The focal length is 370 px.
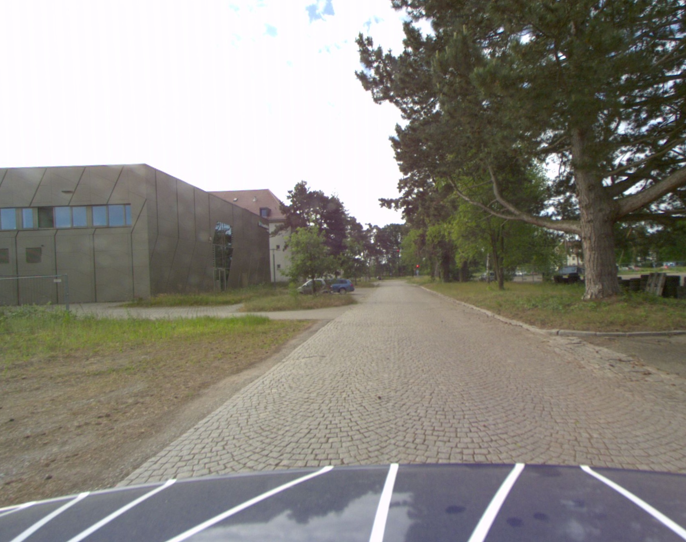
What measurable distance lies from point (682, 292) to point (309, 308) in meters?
17.0

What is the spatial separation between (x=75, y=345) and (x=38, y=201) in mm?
24516

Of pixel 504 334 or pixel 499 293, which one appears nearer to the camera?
pixel 504 334

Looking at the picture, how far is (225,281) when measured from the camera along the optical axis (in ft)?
135

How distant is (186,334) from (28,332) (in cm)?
624

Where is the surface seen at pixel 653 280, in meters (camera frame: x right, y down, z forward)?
(14.37, 0.44, 15.17)

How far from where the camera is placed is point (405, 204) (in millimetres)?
38470

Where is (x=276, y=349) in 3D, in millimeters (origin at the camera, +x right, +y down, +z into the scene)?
(-1494, 1884, 9169)

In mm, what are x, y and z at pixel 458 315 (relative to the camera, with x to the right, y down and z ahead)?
(4557, 1728, 13812)

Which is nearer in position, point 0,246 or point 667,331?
point 667,331

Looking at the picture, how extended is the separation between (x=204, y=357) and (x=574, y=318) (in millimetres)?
9241

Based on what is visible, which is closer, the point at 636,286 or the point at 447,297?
the point at 636,286

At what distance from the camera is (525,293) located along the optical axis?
18.8 m

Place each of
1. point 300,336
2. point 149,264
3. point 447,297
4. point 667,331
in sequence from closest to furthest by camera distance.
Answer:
point 667,331
point 300,336
point 447,297
point 149,264

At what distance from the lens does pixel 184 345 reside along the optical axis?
10674mm

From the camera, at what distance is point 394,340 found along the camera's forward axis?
30.6ft

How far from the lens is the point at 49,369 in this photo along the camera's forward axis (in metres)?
8.34

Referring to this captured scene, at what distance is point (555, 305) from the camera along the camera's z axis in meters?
12.1

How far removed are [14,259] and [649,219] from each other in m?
38.2

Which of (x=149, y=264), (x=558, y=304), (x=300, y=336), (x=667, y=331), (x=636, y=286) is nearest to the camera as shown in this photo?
(x=667, y=331)

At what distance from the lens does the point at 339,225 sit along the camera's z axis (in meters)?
66.3

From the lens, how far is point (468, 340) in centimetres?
880

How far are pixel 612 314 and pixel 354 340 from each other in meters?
6.88
